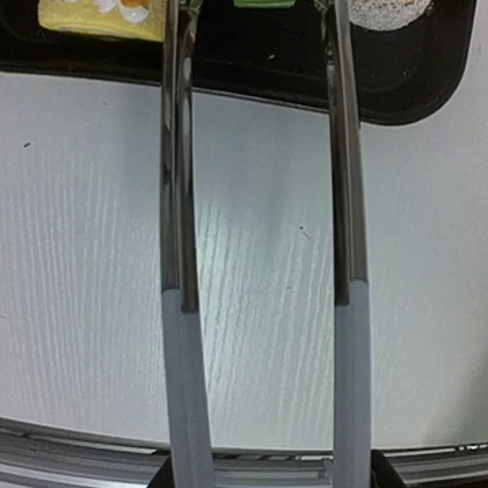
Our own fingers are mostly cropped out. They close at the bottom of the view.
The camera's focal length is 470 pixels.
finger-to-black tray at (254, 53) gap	17.8 cm
